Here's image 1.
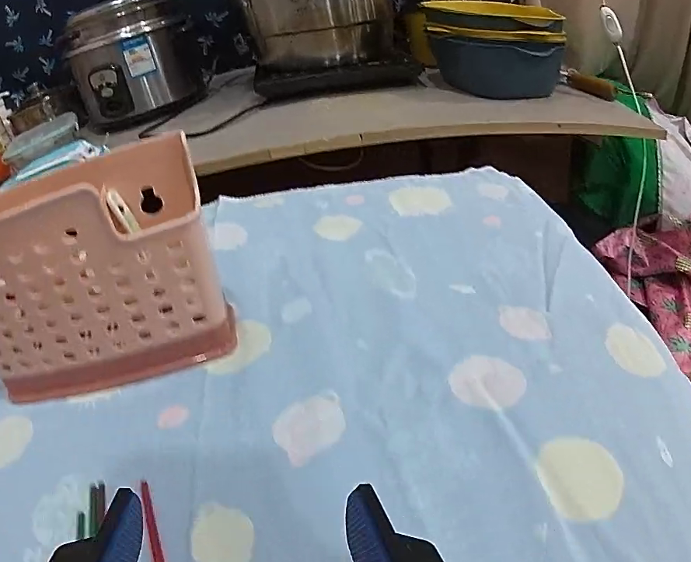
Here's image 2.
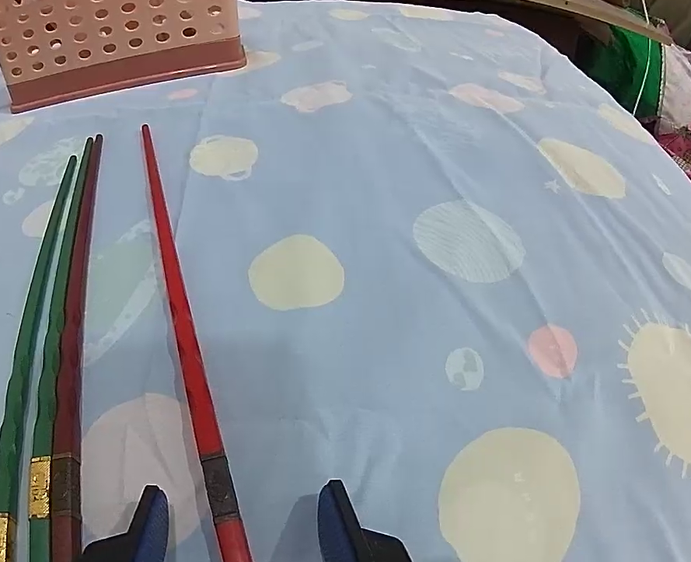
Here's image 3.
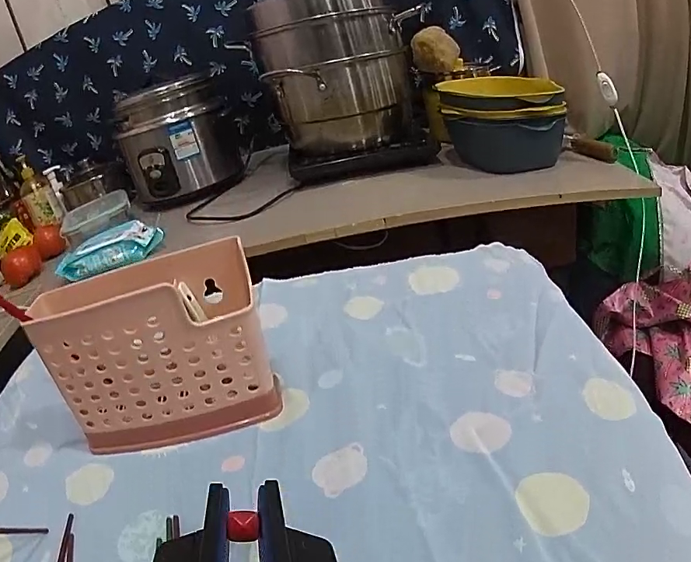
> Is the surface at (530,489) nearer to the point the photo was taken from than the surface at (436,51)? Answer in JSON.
{"answer": true}
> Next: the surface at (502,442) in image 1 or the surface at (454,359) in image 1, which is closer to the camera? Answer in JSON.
{"answer": "surface at (502,442) in image 1"}
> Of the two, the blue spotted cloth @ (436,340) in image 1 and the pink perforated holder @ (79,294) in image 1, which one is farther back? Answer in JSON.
{"answer": "blue spotted cloth"}
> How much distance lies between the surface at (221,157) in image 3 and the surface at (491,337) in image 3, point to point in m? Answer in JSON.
{"answer_m": 0.72}
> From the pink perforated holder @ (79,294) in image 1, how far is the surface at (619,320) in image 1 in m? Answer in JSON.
{"answer_m": 0.37}
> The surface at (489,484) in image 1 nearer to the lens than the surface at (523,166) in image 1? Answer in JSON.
{"answer": true}
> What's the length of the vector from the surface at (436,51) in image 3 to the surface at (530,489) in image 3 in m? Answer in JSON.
{"answer_m": 0.85}
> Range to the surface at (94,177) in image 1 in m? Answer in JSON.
{"answer_m": 0.29}
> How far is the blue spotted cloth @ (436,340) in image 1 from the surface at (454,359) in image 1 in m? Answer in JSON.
{"answer_m": 0.02}
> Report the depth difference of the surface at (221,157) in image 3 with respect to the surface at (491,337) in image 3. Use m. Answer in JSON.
{"answer_m": 0.52}
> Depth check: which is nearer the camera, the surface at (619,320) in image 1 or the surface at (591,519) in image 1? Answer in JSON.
{"answer": "surface at (591,519) in image 1"}
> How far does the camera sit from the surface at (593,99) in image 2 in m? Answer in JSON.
{"answer_m": 0.33}
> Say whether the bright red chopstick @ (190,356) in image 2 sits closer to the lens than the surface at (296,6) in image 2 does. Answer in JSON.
{"answer": true}
